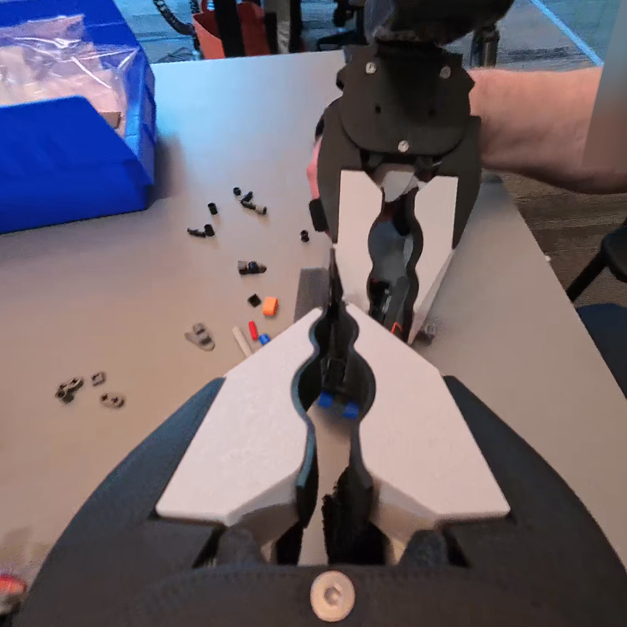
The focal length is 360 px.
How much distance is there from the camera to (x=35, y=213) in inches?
13.37

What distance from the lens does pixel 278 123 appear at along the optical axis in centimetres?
43.8

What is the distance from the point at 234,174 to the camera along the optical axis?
0.386 m

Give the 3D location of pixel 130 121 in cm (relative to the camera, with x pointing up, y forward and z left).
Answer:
(16.8, 35.2, 16.1)

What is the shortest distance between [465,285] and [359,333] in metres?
0.206

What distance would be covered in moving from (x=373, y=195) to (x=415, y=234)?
0.036 meters

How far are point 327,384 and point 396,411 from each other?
122 millimetres

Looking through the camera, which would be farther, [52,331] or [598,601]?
[52,331]

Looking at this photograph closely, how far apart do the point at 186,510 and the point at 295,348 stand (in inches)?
2.09

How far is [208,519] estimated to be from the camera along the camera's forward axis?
0.061 meters

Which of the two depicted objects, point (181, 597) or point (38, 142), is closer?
point (181, 597)

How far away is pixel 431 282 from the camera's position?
0.219m

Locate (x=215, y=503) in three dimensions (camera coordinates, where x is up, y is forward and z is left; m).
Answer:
(-0.034, 0.063, 0.017)

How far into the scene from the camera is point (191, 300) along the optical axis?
0.294 meters

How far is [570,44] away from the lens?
221.4 cm

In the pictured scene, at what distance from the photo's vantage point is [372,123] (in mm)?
207

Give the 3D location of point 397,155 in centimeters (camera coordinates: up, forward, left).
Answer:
(8.8, 21.1, -4.9)

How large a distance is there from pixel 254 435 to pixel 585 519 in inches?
2.50

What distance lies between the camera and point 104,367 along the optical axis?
0.863 feet

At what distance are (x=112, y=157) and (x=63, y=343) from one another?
151mm
